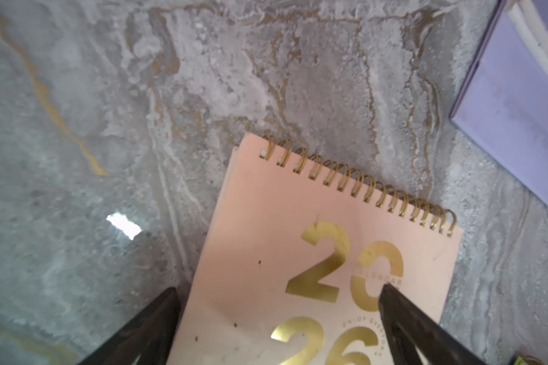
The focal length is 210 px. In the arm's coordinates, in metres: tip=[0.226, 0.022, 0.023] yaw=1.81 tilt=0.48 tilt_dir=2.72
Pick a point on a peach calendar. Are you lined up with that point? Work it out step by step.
Peach calendar: at (275, 236)
Spot straight below the gripper: (280, 295)
Offset right in the picture ≈ -0.002 m
Offset up in the picture ≈ 0.025 m
Picture right, in the arm's axes = (cos(yaw), sin(yaw)) = (cos(1.81), sin(1.81)) = (-0.237, 0.972)
Picture up, in the arm's axes = (-sin(yaw), cos(yaw)) = (-0.972, -0.237)
Move = offset right * picture right + offset up * picture up = -0.002 * (-0.237, 0.972) + 0.025 * (-0.972, -0.237) = (-0.024, -0.008) m
New position = tip + move = (0.226, 0.022) + (-0.024, -0.008) = (0.202, 0.014) m
Length of the move = sqrt((-0.024)^2 + (-0.008)^2) = 0.025 m
Lined up (within 0.02 m)? 0.025 >= 0.02, so no
